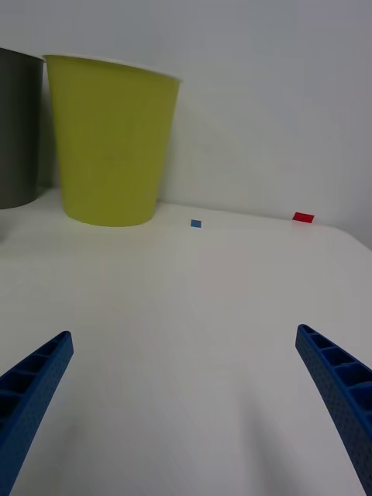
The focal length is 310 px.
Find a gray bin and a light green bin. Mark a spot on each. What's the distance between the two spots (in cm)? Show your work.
Gray bin: at (18, 128), depth ≈ 45.6 cm
Light green bin: at (111, 139), depth ≈ 42.7 cm
Difference across the image ≈ 15.2 cm
Depth difference = 45.6 − 42.7 = 2.9 cm
Straight-line distance = √(difference across the image² + depth difference²) = √(15.2² + 2.9²) = 15.5 cm
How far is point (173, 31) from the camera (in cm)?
51.2
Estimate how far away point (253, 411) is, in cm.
21.8
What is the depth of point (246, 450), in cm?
19.1
